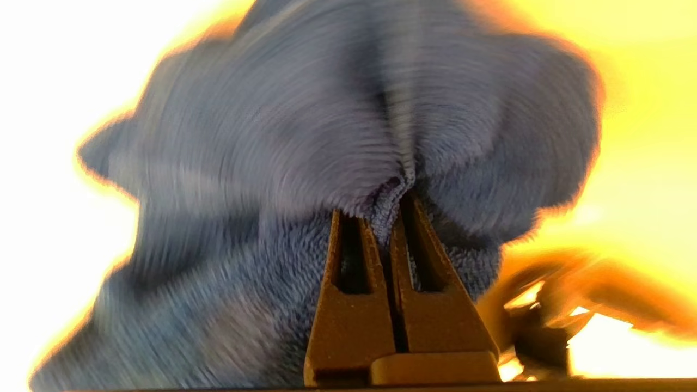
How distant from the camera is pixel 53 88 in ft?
0.500

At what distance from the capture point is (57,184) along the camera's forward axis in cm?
16.5

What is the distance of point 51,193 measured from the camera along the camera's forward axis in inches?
6.47

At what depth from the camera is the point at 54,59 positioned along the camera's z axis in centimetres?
15.0

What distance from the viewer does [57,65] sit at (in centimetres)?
15.1

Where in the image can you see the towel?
(272, 136)

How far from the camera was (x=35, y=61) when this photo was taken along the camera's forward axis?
0.150 metres

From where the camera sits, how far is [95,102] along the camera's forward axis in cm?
15.7
